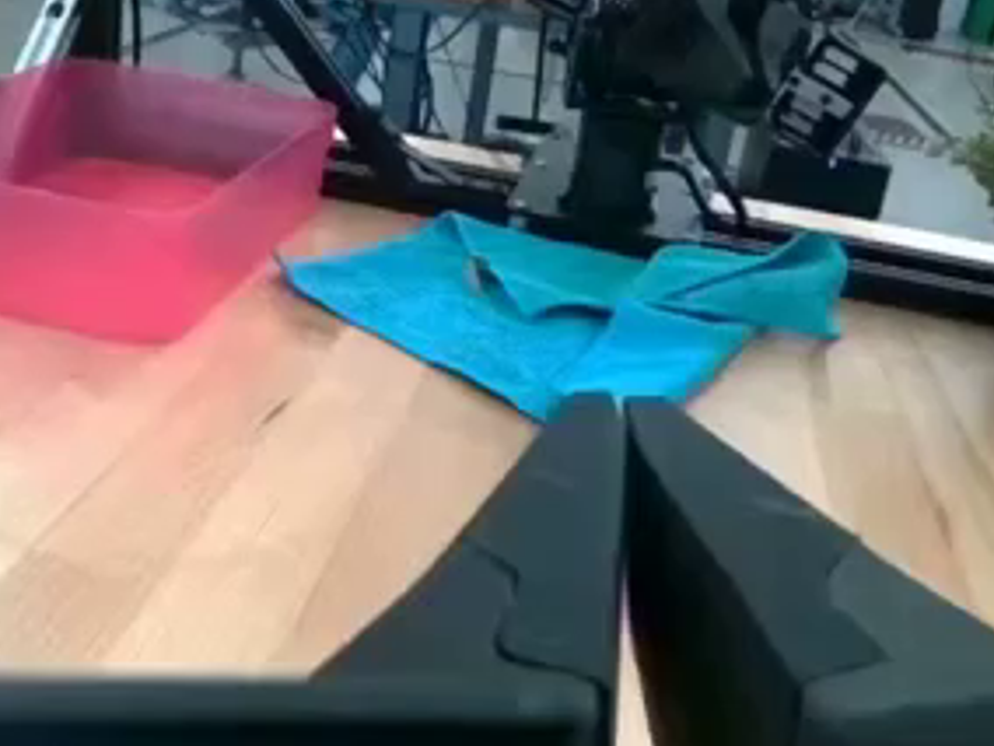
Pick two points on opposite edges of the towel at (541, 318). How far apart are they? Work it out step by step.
True span: about 28.6 cm
Endpoints: (324, 306), (831, 336)
Apparent span = sqrt((831 - 324)^2 + (336 - 306)^2) = 508 px
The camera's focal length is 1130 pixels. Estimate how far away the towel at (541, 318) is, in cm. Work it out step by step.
Depth = focal length * true span / apparent span = 1130 * 28.6 / 508 = 63.6 cm
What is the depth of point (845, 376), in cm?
60.4
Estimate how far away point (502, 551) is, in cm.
7.5
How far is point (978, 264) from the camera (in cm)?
73.8
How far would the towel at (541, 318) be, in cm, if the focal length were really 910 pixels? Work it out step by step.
Depth = focal length * true span / apparent span = 910 * 28.6 / 508 = 51.2 cm
